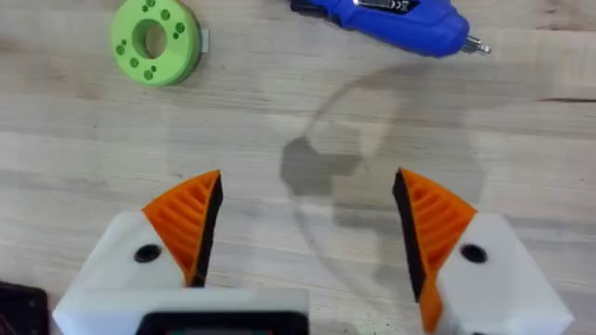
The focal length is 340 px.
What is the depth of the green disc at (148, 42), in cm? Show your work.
Physical span ≈ 9.1 cm
Edge pixels: (111, 42), (201, 42)
Span in pixels = 201 - 111 = 90 px
Depth = focal length × physical span / span in pixels = 340 × 9.1 / 90 = 34.4 cm
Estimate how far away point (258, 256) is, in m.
0.378
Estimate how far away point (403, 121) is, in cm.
32.9
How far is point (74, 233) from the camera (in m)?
0.411
